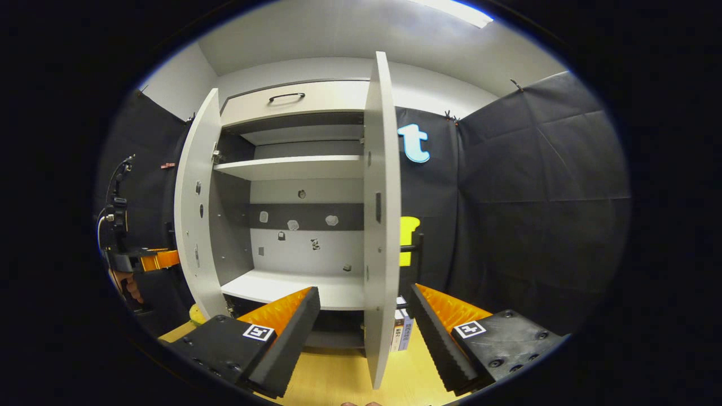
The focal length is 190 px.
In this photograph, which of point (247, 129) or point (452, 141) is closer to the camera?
point (247, 129)

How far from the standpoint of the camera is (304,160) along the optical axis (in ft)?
1.397

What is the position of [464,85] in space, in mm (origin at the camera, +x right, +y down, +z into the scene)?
(973, -1319, 1131)

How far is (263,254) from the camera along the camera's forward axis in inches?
25.76

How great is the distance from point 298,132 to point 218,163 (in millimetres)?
307

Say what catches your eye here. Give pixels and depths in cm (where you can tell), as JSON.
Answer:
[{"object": "grey shoe cabinet", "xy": [293, 104], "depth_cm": 40.6}, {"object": "wooden floor", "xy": [333, 377]}]

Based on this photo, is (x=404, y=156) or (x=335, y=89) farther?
(x=404, y=156)

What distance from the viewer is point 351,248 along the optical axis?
703 mm

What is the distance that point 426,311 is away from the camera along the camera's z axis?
0.093m

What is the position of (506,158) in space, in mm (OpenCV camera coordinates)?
(681, -264, 626)

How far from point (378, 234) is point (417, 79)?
1525mm

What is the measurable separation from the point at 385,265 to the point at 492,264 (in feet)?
2.698

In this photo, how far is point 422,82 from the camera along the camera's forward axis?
1.051m

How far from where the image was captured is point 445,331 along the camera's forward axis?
0.066m

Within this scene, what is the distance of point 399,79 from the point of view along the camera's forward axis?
1.023m

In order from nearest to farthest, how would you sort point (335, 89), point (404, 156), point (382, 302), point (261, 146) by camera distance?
1. point (382, 302)
2. point (335, 89)
3. point (261, 146)
4. point (404, 156)

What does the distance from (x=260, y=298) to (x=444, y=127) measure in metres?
1.368

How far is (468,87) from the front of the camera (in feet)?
3.716
